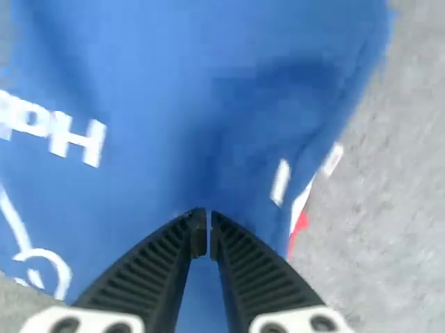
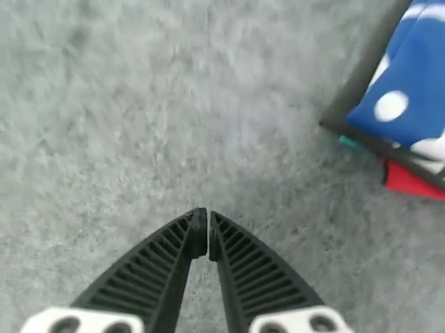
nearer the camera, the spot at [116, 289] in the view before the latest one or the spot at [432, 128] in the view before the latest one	spot at [116, 289] in the view before the latest one
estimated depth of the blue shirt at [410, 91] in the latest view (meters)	0.128
